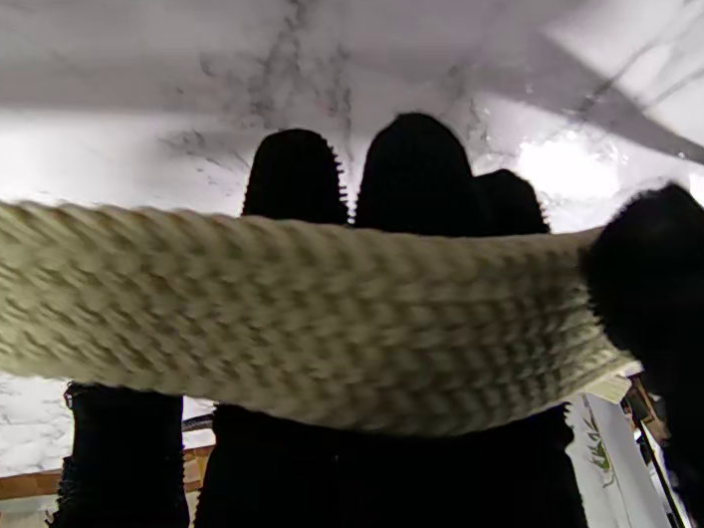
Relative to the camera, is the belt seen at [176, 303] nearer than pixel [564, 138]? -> yes
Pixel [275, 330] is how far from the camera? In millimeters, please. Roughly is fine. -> About 79 mm from the camera.
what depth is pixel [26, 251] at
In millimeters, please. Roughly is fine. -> That's 83 mm.
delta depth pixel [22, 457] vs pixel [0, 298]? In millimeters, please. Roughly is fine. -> Something like 294 mm.
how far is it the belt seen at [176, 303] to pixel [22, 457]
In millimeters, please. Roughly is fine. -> It comes to 381 mm.
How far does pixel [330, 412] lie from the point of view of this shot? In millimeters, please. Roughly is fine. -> It's about 80 mm away.
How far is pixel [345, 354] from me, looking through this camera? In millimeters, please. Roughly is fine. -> About 78 mm from the camera.
